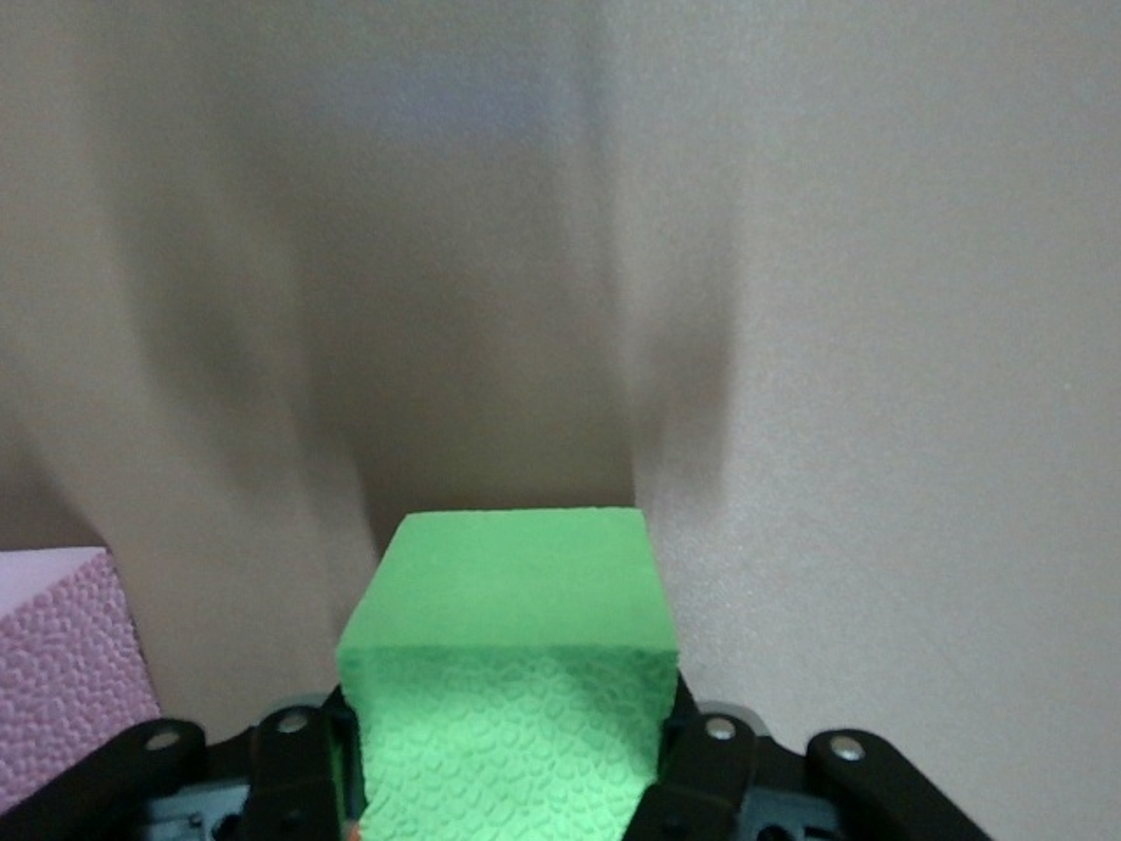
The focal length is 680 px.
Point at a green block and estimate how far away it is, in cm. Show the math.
Pixel: (508, 649)
Opposite edges: (342, 674), (675, 674)
Apparent size = 675 − 342 = 333 px
Physical size ≈ 5.7 cm
Distance from the camera = focal length × physical size / apparent size = 680 × 5.7 / 333 = 11.6 cm
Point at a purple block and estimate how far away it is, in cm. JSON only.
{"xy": [76, 684], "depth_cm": 17.4}
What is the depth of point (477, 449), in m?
0.172
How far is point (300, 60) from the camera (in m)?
0.145
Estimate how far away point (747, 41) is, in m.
0.141
